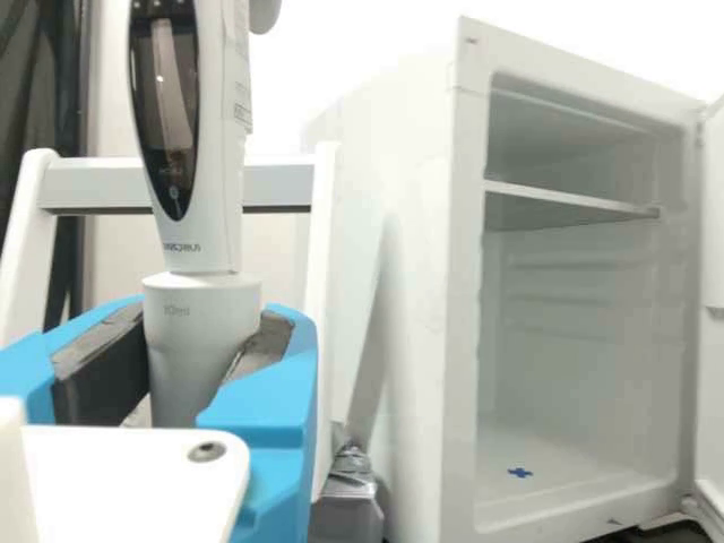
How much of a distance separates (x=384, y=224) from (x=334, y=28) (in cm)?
77.5

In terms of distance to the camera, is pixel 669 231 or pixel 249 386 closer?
pixel 249 386

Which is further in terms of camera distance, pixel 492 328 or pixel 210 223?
pixel 492 328

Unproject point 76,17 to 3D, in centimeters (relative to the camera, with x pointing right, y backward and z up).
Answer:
(-70.4, -121.0, 61.7)

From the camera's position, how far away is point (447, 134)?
395 millimetres

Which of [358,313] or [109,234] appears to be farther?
[109,234]

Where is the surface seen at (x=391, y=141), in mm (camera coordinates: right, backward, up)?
(24, -464, 122)

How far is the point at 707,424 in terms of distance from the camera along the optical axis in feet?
1.657

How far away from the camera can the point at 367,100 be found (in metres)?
0.515

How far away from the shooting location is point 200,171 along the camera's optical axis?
0.104 metres

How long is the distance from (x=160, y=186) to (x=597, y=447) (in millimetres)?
612

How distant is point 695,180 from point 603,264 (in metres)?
0.129

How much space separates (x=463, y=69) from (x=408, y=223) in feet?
0.436

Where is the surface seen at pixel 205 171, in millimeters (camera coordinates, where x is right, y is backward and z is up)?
(-34, -105, 21)

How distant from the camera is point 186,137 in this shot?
0.102 m

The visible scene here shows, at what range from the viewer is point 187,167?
0.104m

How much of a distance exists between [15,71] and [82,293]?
20.82 inches

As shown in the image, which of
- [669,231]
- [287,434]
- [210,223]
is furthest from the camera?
[669,231]

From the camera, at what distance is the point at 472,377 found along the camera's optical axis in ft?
1.284

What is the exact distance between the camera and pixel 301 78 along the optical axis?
1145mm

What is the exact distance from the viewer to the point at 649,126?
1.815 ft

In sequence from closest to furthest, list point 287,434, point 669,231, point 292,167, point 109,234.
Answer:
point 287,434, point 292,167, point 669,231, point 109,234

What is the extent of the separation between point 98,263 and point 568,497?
1.161 meters
